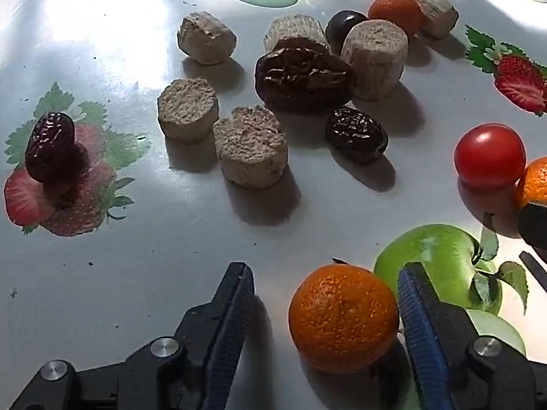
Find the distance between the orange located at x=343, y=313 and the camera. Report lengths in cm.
About 10.0 centimeters.
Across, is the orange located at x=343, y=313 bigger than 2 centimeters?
Yep.
